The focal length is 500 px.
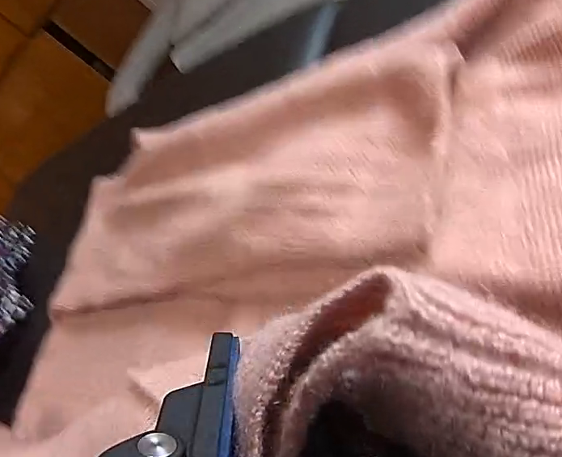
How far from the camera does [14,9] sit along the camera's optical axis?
1.141 metres

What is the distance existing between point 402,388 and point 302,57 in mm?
355

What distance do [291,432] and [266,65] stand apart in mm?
389

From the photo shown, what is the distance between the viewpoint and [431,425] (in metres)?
0.072

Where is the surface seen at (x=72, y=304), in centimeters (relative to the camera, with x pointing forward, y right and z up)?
(38.0, -16.9, -6.3)

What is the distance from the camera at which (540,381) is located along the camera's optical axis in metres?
0.066

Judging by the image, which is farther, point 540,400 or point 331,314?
point 331,314

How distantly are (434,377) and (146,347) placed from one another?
0.835 feet

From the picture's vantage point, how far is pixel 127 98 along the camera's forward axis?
805 mm

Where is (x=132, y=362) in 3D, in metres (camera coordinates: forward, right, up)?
(0.298, -0.093, -0.085)

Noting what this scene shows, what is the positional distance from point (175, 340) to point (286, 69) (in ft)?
0.777

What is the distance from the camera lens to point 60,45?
1229 mm

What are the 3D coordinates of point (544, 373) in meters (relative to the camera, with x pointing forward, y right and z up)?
(0.066, 0.040, -0.022)

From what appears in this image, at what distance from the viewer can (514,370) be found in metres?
0.068

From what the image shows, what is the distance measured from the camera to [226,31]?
0.743 meters

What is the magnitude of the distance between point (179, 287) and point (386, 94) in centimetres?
16.0

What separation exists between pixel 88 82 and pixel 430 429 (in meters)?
1.395

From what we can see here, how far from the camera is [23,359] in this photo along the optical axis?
46.8cm

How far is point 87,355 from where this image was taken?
0.344 metres
